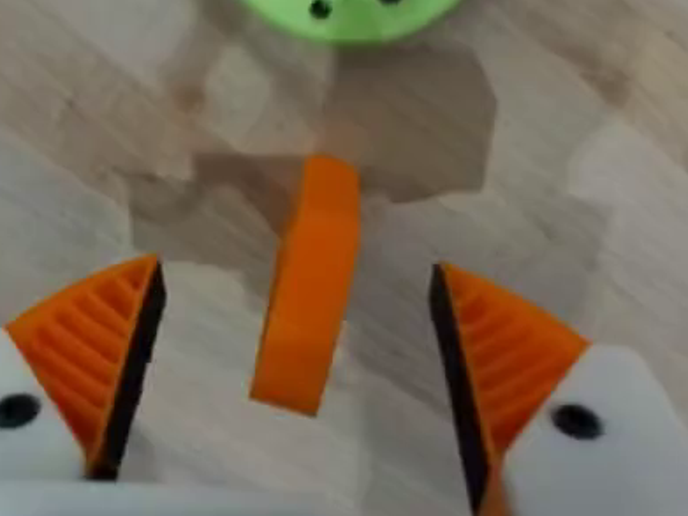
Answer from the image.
depth of pixel column 569, row 205:
24.4 cm.
depth of pixel column 440, row 180:
23.8 cm.
depth of pixel column 402, row 46:
21.5 cm.
depth of pixel column 560, row 268:
25.7 cm.
depth of pixel column 217, row 185:
23.9 cm.
